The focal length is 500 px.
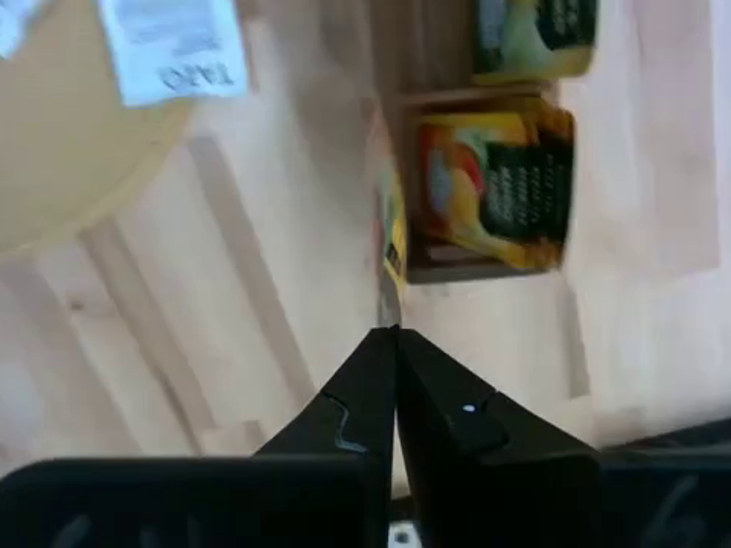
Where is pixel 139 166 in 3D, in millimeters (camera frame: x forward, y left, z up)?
(268, 124, 59)

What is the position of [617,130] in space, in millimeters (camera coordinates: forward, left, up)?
(274, -138, 79)

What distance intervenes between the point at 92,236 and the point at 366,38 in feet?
0.62

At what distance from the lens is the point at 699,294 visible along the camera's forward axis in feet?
1.02

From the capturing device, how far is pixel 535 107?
201mm

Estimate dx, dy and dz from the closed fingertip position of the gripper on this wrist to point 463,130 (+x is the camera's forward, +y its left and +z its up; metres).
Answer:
(0.117, -0.037, 0.083)

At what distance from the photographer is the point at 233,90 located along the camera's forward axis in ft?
0.82

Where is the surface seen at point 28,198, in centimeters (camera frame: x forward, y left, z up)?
(27.2, 18.9, 4.2)

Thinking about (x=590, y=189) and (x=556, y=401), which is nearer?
(x=590, y=189)

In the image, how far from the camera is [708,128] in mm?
275

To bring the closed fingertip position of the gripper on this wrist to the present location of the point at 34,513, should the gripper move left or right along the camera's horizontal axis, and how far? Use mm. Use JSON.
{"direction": "left", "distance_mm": 31}

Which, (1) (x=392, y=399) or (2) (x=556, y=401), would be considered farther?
(2) (x=556, y=401)

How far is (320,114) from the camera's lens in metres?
0.27

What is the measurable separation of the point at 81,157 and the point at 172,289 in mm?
88

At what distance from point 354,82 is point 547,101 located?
99 millimetres

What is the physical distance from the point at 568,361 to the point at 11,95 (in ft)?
1.17

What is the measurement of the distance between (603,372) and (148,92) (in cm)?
32.0

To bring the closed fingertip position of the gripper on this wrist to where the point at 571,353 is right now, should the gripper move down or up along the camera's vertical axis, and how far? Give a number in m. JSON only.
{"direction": "down", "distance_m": 0.033}

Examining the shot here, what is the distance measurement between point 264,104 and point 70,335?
7.41 inches

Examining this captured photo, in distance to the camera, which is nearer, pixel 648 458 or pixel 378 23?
pixel 648 458

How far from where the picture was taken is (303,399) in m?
0.33

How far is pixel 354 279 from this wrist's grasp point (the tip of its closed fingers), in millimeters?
191

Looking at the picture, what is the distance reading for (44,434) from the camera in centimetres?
33.0

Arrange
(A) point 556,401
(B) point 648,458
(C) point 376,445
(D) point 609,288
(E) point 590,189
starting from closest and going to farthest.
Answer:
(B) point 648,458 → (C) point 376,445 → (E) point 590,189 → (D) point 609,288 → (A) point 556,401

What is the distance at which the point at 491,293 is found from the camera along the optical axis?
0.31 meters

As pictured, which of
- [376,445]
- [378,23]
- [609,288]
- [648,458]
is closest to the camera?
[648,458]

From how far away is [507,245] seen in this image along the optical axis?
222 mm
